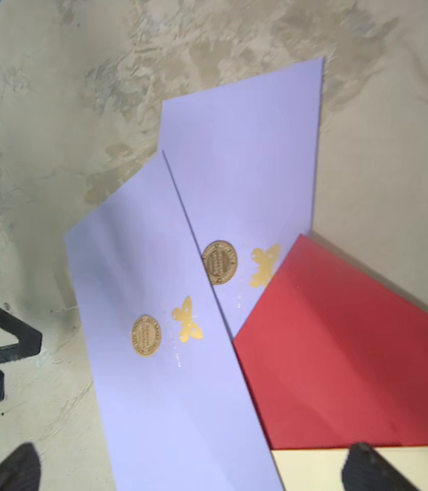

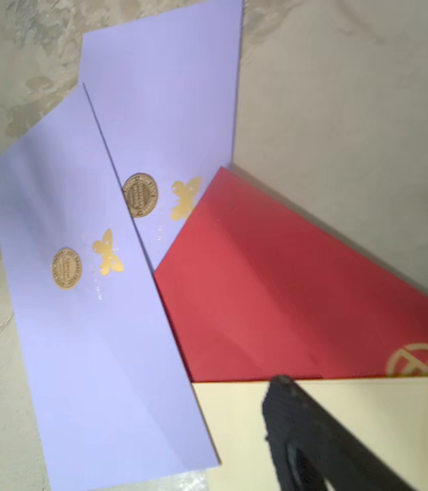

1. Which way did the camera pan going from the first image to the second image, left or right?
Right.
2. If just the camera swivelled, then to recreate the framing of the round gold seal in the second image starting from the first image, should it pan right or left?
Right.
